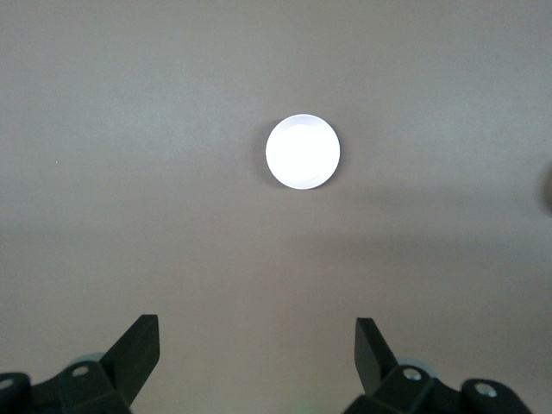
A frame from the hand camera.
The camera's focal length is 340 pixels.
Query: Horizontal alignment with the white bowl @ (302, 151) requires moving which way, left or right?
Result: Right.
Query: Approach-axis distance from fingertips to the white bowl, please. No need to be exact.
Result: 413 mm.
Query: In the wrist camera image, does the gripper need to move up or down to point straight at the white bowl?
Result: Up.
